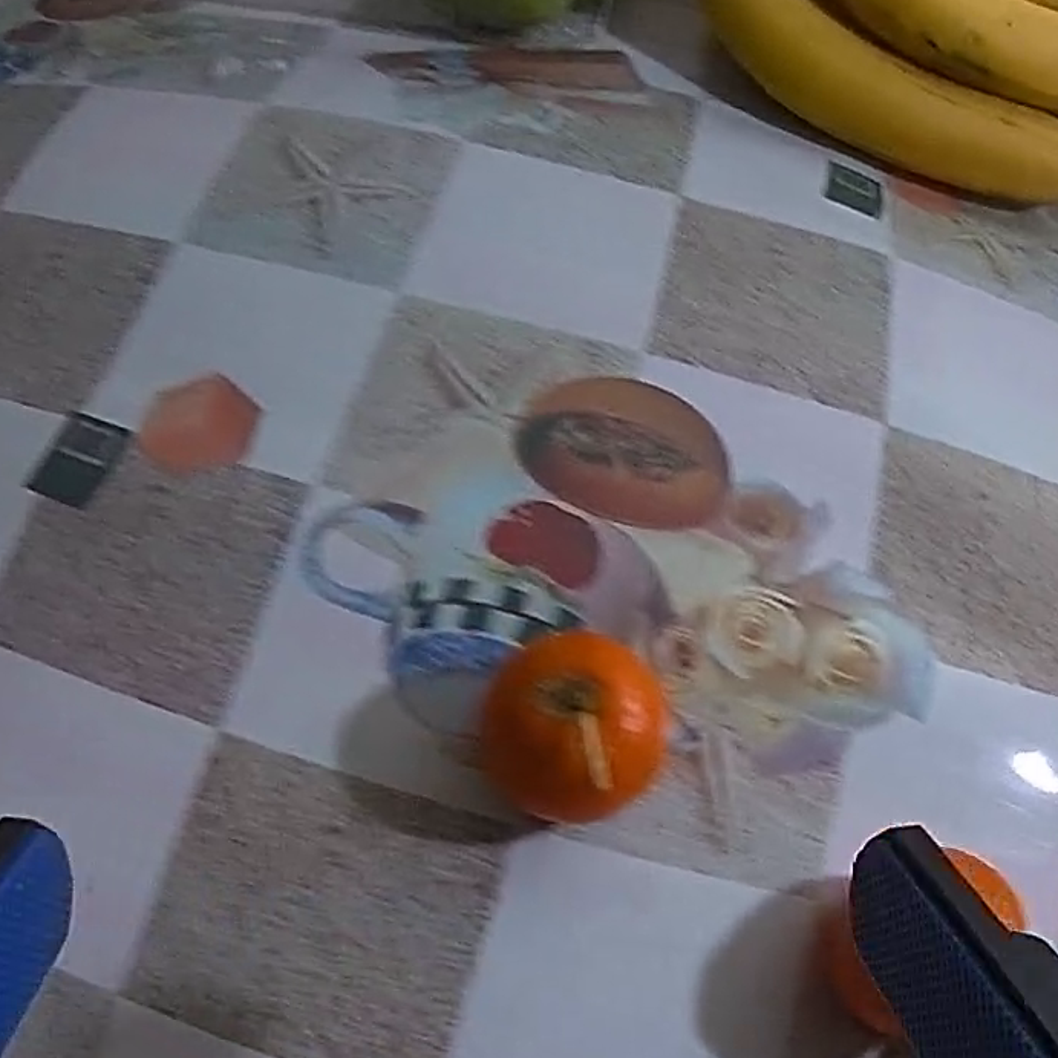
To grasp the orange at [576, 705], the gripper must open about 0.035 m.
The distance between the lens and the orange at [576, 705] is 0.165 m.
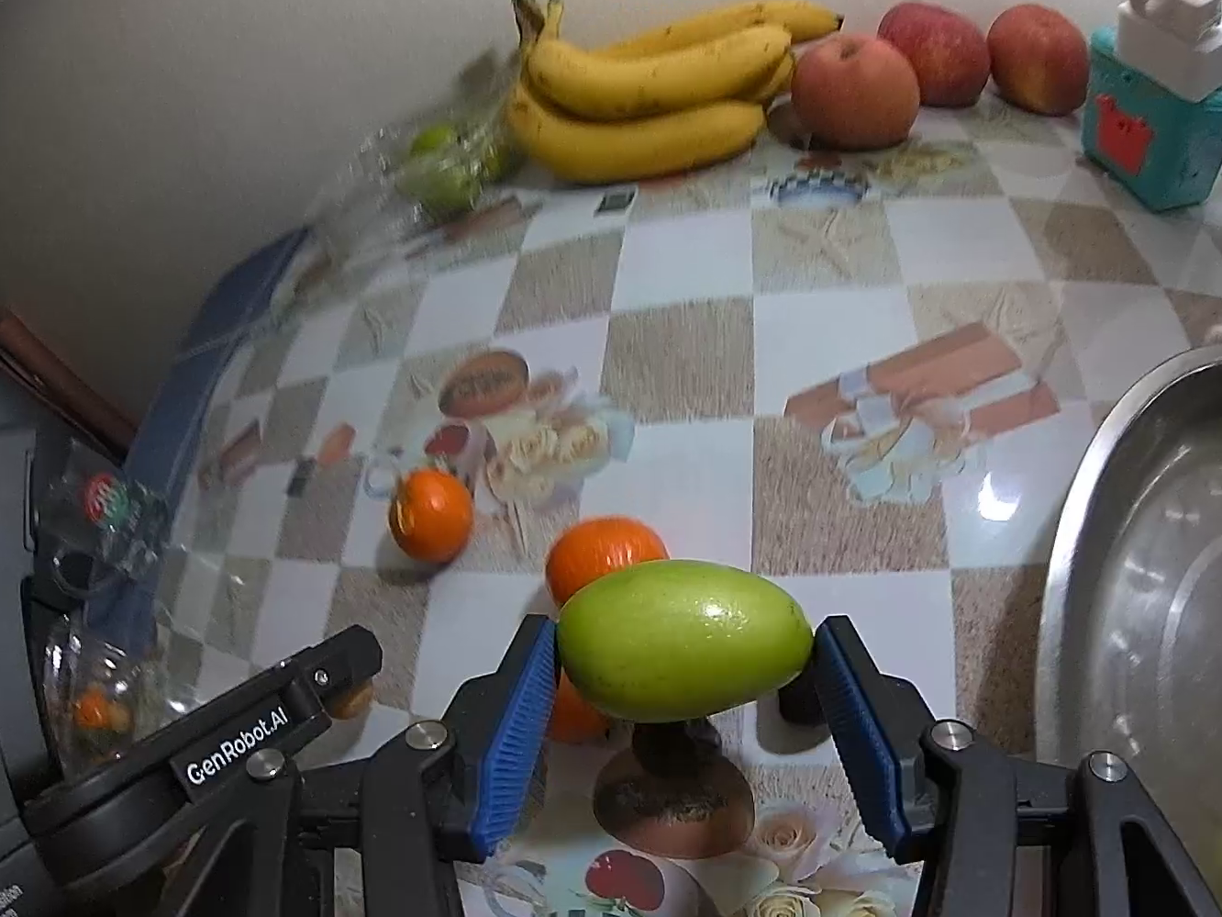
To grasp the large green fruit at [661, 641], the gripper must open about 0.034 m.
The distance between the lens and the orange at [590, 550] is 0.167 m.
